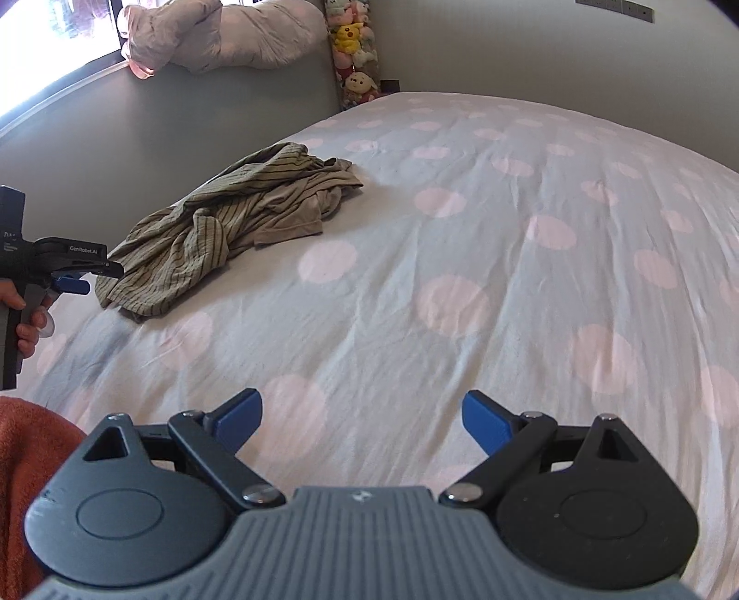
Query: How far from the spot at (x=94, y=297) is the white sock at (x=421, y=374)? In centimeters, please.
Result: I can't find the white sock in this picture.
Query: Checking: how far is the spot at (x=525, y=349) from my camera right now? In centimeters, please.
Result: approximately 26.6 cm
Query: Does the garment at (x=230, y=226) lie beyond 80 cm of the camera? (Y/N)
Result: N
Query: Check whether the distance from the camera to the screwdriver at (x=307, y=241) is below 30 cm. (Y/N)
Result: I can't spot any screwdriver.
